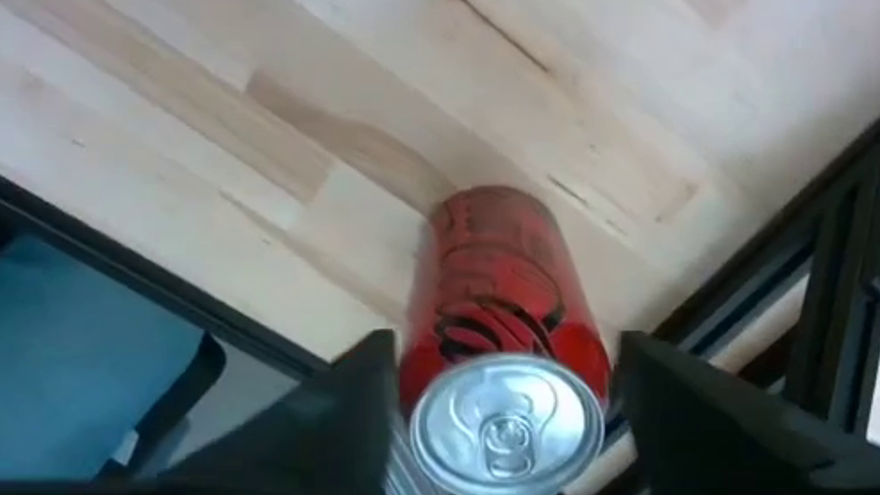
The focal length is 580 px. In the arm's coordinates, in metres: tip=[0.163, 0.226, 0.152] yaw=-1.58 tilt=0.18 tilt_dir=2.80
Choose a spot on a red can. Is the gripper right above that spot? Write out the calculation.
Red can: pixel (498, 365)
Spot straight below the gripper: (514, 117)
Offset right in the picture ≈ -0.005 m
Offset up in the picture ≈ -0.029 m
Picture right, in the arm's axes = (cos(yaw), sin(yaw)) = (cos(-1.58), sin(-1.58)) = (-0.009, -1.000)
Picture up, in the arm's axes = (-sin(yaw), cos(yaw)) = (1.000, -0.009)
Move = offset right * picture right + offset up * picture up = -0.005 * (-0.009, -1.000) + (-0.029) * (1.000, -0.009) = (-0.029, 0.005) m
New position = tip + move = (0.163, 0.226) + (-0.029, 0.005) = (0.134, 0.231) m
Distance to move = sqrt((-0.029)^2 + 0.005^2) = 0.029 m
Lined up (within 0.02 m)? 0.029 >= 0.02, so no
